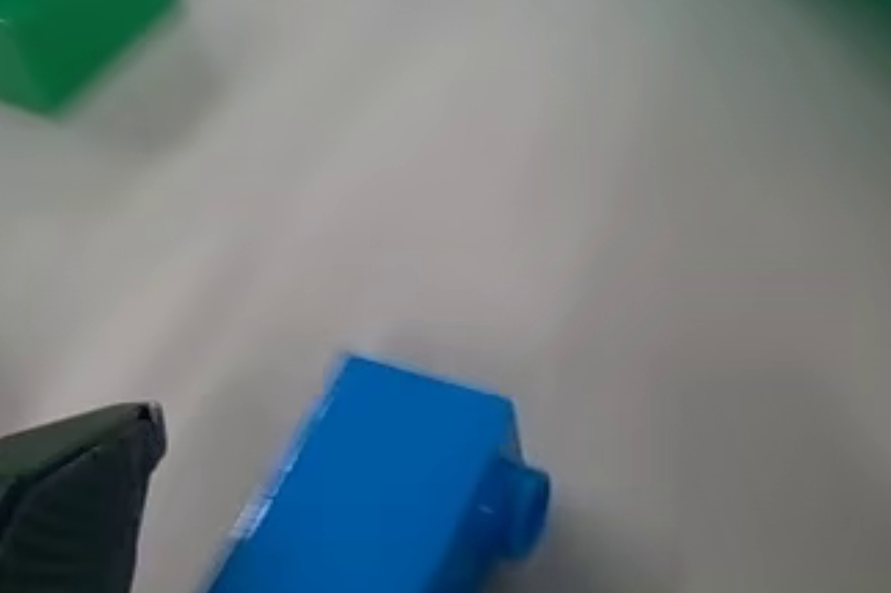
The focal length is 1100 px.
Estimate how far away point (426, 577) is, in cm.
9.9
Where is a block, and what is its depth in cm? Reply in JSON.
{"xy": [368, 547], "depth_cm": 10.1}
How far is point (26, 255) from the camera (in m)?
0.155
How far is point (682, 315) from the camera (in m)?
0.132
